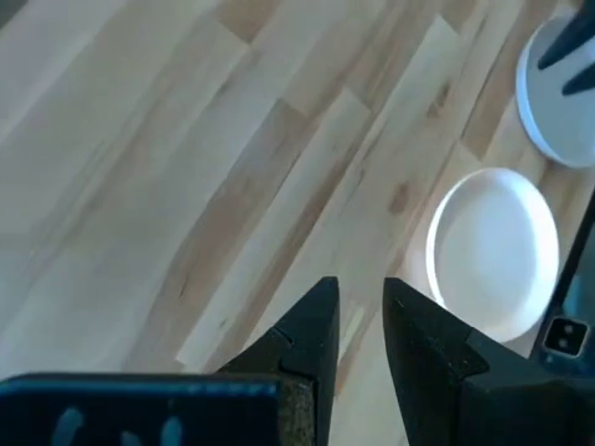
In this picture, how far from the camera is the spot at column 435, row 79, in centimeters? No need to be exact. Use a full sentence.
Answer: Measured from the camera, the spot at column 435, row 79 is 42 cm away.
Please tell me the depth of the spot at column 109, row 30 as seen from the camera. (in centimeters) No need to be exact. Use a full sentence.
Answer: In camera coordinates, the spot at column 109, row 30 has a depth of 31 cm.
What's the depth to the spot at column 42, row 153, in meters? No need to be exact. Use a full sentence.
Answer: From where the picture was taken, the spot at column 42, row 153 is about 0.29 m away.
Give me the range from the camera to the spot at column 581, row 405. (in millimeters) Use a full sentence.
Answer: The spot at column 581, row 405 is at a depth of 34 mm.
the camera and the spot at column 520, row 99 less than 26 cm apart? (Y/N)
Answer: N.
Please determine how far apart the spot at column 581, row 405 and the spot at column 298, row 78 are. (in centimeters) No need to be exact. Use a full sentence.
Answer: The spot at column 581, row 405 and the spot at column 298, row 78 are 36 cm apart.
